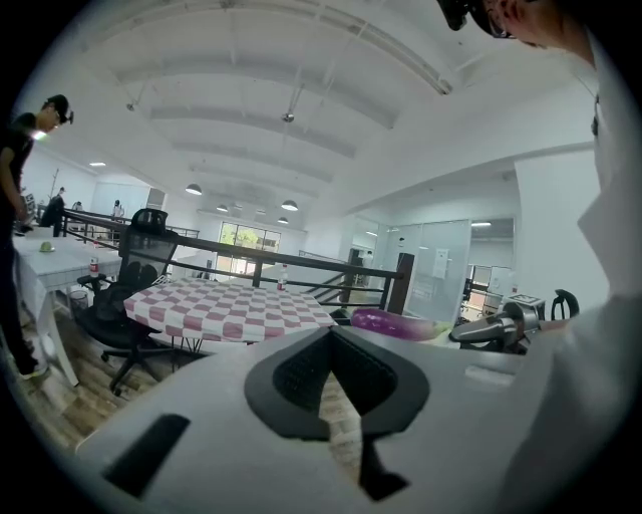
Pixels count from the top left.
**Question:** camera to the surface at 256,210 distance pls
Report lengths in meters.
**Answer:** 6.468m

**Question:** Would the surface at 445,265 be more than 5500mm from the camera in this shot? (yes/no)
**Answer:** No

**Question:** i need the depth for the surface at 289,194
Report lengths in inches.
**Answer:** 251.1in

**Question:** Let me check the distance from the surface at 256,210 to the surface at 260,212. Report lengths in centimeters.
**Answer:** 21.5cm

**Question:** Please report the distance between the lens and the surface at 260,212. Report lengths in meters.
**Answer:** 6.510m

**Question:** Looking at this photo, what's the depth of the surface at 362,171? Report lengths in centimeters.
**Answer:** 315.4cm

